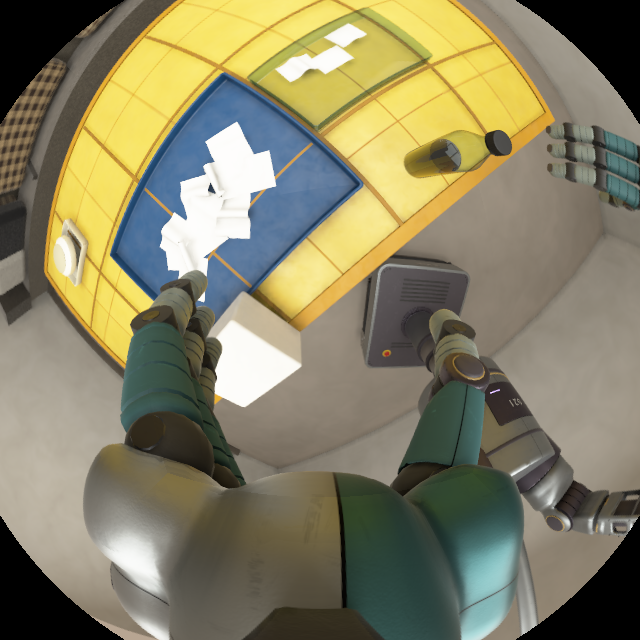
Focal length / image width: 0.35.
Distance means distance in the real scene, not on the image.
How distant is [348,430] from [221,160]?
2.325m

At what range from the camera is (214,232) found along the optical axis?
48.8cm

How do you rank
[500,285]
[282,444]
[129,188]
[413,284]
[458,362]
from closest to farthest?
[458,362], [129,188], [413,284], [500,285], [282,444]

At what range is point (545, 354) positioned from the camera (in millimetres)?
1156

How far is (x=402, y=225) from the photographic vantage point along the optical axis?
0.475m

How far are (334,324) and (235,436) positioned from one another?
187.3cm

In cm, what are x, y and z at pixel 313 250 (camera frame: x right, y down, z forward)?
(-1.5, -16.5, 52.0)

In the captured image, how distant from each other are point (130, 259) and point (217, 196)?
373 mm

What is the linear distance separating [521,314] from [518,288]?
0.284m

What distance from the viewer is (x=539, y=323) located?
133.5 centimetres

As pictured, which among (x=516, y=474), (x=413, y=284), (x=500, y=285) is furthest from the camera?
(x=500, y=285)

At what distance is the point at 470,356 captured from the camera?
12.3 cm

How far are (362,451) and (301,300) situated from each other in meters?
2.046

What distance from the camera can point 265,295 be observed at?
58.0cm

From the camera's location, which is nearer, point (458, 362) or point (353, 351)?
point (458, 362)

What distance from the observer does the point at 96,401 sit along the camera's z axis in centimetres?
138.7

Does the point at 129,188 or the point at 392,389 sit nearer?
the point at 129,188

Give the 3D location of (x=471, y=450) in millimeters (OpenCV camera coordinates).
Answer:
(66, 57, 71)

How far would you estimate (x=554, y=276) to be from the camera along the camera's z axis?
1201mm

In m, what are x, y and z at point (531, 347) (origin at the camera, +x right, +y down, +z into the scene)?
(1.787, 0.232, 1.305)

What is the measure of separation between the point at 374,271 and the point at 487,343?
132.2 cm

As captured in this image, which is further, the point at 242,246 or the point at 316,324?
the point at 316,324

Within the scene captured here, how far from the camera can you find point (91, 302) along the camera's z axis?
1.945ft
